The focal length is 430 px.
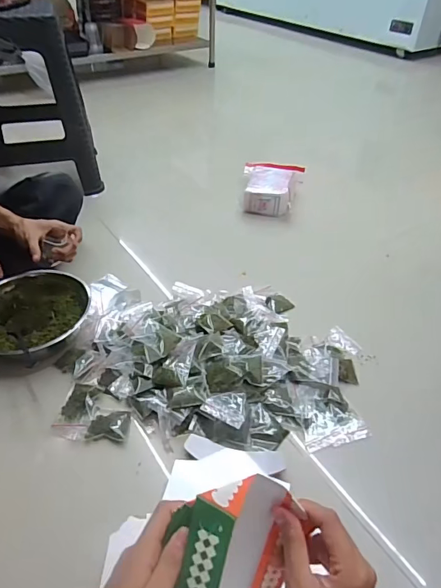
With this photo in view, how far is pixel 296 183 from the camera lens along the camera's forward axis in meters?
1.328

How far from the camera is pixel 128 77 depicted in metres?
2.463

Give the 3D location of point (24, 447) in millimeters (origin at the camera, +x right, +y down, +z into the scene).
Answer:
(-315, 247, 685)

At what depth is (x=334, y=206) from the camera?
238.8cm

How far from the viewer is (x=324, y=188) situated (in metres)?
2.341

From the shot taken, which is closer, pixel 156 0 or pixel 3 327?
pixel 3 327

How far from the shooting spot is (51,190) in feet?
3.150

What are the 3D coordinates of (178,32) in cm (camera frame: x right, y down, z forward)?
(-23.9, -149.0, 242.7)

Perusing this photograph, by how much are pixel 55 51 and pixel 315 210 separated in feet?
5.241

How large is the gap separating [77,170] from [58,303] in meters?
0.549

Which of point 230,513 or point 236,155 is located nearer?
point 230,513

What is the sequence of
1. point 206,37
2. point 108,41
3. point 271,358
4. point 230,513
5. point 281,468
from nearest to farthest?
1. point 230,513
2. point 281,468
3. point 271,358
4. point 108,41
5. point 206,37

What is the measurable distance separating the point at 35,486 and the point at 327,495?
44.0cm

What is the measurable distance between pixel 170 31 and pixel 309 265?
1542 millimetres

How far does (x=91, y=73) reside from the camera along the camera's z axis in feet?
7.666

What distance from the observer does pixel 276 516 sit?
1.129ft

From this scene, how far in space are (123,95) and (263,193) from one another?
1.710m

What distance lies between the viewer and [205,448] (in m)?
0.676

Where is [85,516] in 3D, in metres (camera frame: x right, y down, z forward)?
(-0.198, 0.326, 0.624)

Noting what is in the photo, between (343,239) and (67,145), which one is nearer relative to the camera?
(67,145)

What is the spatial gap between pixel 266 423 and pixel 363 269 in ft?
6.203

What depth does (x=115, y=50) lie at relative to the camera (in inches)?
88.64

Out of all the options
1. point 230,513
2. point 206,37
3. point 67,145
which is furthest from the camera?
point 206,37
